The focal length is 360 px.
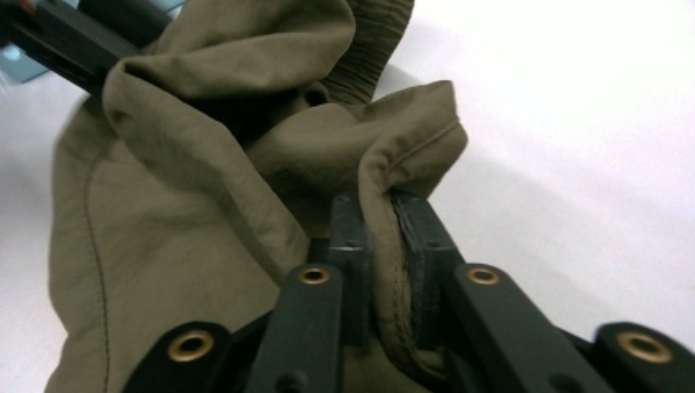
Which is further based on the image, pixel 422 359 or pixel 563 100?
pixel 563 100

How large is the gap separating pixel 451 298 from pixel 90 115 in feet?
0.650

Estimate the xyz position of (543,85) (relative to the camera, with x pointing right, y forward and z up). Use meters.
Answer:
(0.125, 0.225, 0.070)

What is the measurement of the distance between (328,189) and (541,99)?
165 millimetres

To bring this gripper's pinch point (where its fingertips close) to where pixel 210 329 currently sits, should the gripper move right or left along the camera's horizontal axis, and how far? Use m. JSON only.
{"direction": "left", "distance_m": 0.031}

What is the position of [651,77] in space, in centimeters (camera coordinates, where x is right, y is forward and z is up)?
(19.1, 22.2, 7.4)

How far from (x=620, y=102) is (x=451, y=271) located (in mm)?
214

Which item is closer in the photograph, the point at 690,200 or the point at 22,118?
the point at 690,200

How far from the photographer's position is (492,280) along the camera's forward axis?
0.222 feet

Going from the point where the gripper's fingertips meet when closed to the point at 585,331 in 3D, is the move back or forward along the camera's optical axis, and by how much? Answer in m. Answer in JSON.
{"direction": "forward", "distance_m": 0.034}

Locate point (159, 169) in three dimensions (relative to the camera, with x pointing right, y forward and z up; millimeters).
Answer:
(-82, 156, 12)

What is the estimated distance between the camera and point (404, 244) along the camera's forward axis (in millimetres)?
85

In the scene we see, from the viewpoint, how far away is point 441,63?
245 millimetres

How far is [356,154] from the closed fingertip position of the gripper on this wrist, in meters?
0.021

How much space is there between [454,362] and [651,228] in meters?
0.166

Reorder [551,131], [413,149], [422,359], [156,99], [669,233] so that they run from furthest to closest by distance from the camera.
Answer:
[551,131], [669,233], [156,99], [413,149], [422,359]

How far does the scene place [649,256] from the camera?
16.1 centimetres

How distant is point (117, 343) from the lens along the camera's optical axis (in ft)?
0.387

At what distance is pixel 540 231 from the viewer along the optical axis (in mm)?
172

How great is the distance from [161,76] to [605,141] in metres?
0.228

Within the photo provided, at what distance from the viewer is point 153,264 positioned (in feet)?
0.449

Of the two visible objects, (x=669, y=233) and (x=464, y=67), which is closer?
(x=669, y=233)

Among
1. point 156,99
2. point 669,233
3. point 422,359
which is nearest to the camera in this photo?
point 422,359

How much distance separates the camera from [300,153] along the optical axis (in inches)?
5.06

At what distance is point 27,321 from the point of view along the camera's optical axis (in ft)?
0.547

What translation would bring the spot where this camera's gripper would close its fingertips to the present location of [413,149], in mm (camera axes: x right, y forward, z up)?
(11, -8, 20)

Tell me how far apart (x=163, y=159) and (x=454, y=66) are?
19.2 centimetres
